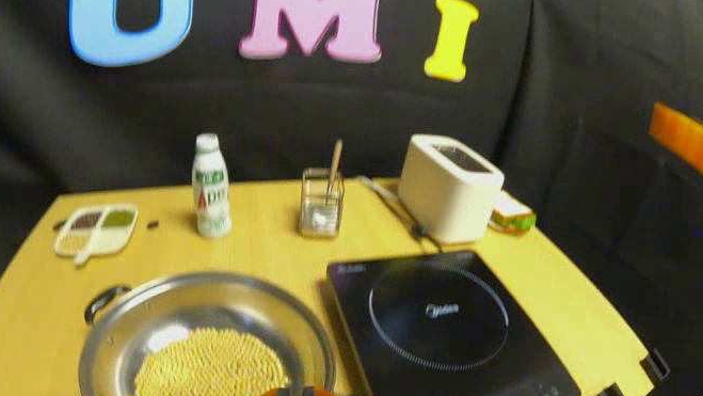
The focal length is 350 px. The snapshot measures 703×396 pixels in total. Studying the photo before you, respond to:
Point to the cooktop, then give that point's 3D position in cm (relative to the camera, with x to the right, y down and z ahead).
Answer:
(449, 341), at (12.4, 18.7, 36.4)

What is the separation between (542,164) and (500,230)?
18.51 inches

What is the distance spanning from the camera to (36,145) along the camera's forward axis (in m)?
0.554

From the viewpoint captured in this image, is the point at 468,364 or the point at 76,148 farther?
the point at 76,148

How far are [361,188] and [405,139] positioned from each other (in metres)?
0.236

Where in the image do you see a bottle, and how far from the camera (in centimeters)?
[210, 186], 53.7 centimeters

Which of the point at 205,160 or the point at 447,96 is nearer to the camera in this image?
the point at 205,160

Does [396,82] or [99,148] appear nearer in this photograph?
[99,148]

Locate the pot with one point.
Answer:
(205,362)

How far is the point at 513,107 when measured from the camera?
40.56 inches

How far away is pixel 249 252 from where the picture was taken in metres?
0.570

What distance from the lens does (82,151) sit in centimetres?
63.4

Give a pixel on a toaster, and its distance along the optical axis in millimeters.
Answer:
(449,186), 595 millimeters

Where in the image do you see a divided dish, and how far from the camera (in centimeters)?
[96,231], 52.2 centimeters

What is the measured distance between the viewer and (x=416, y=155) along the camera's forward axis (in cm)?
70.1

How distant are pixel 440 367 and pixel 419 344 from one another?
42mm

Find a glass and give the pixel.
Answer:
(321, 202)

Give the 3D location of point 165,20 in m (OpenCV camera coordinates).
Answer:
(-0.378, -0.464, 0.579)

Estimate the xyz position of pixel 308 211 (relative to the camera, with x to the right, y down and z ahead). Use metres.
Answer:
(-0.078, 0.029, 0.627)

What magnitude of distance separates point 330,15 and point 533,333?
2.720 feet

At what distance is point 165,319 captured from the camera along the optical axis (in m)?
0.355

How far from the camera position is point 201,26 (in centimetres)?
63.2

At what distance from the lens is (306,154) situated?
89.5cm
